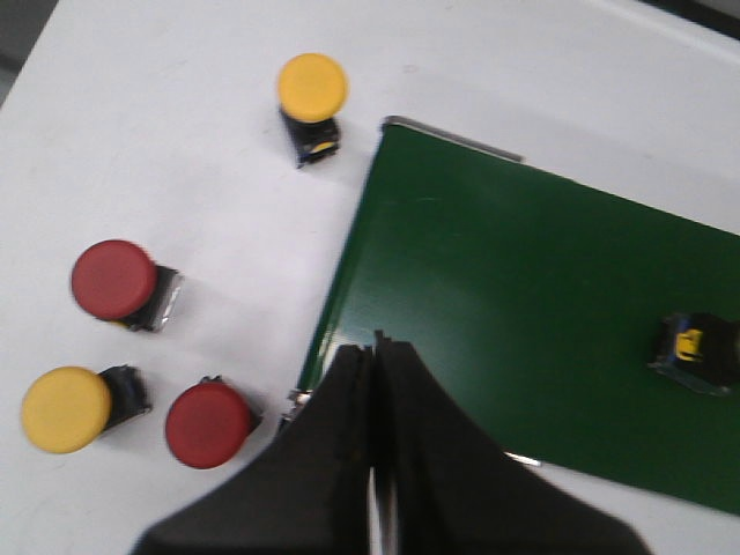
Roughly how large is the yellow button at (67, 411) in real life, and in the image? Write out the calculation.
Physical size ≈ 3.8 cm
Edge pixels: (67, 367), (67, 452)
Apparent size = 452 − 367 = 85 px
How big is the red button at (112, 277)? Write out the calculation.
Physical size ≈ 3.8 cm
Edge pixels: (89, 248), (136, 309)
Apparent size = √((136 − 89)² + (309 − 248)²) = 77 px
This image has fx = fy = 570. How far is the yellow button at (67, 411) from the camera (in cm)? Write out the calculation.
Distance from the camera = focal length × physical size / apparent size = 570 × 3.8 / 85 = 25.5 cm
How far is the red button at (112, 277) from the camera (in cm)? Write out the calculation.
Distance from the camera = focal length × physical size / apparent size = 570 × 3.8 / 77 = 28.1 cm
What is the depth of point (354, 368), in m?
0.109
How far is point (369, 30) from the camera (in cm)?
39.6
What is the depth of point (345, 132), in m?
0.380
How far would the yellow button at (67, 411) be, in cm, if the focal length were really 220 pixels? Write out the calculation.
Distance from the camera = focal length × physical size / apparent size = 220 × 3.8 / 85 = 9.8 cm
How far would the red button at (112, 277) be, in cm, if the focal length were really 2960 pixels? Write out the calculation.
Distance from the camera = focal length × physical size / apparent size = 2960 × 3.8 / 77 = 146.1 cm
